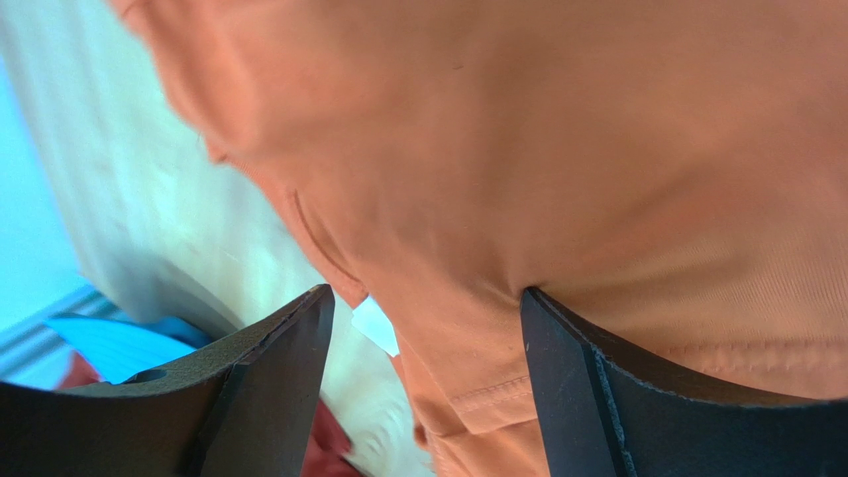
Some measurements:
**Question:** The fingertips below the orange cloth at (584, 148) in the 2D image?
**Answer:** yes

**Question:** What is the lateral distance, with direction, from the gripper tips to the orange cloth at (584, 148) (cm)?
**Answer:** 4 centimeters right

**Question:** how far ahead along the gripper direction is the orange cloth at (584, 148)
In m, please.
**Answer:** approximately 0.01 meters

